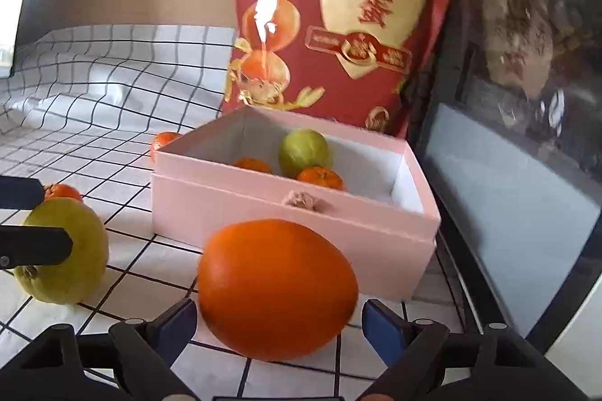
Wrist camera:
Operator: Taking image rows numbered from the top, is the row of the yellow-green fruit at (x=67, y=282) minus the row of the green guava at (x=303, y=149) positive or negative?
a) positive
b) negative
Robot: a) positive
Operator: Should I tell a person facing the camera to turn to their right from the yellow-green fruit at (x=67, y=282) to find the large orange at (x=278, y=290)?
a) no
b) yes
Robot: a) no
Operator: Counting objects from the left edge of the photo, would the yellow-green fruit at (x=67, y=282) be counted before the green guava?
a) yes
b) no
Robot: a) yes
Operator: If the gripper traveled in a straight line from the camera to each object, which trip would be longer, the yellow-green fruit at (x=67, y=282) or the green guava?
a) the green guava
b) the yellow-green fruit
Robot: a) the green guava
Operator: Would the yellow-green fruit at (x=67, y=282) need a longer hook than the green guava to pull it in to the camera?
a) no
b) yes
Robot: a) no
